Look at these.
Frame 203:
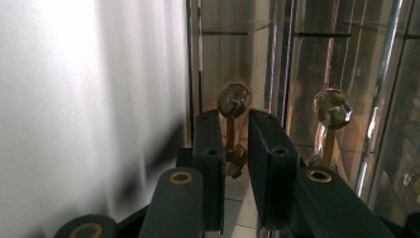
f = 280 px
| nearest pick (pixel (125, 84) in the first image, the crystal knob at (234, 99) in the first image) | Pixel (125, 84) in the first image |
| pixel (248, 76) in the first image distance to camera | 91 mm |
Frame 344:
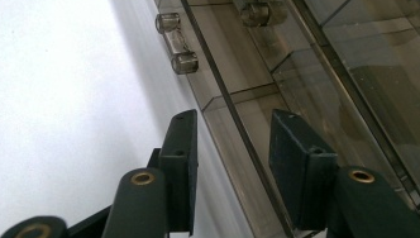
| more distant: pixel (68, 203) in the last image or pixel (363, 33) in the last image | Pixel (68, 203) in the last image |
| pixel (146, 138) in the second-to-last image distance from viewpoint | 81 mm |
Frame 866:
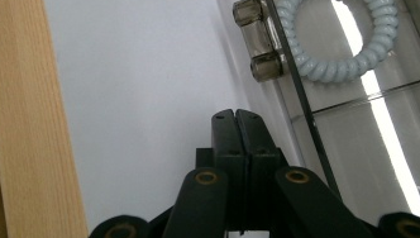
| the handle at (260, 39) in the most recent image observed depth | 124 mm |
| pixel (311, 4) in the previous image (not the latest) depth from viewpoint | 104 mm |
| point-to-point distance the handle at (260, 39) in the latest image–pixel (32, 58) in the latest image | 128 mm |
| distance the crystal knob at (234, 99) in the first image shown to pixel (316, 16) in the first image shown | 38 mm |
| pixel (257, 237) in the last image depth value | 115 mm |
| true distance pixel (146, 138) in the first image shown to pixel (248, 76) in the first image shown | 38 mm |
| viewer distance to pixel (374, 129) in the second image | 95 mm |
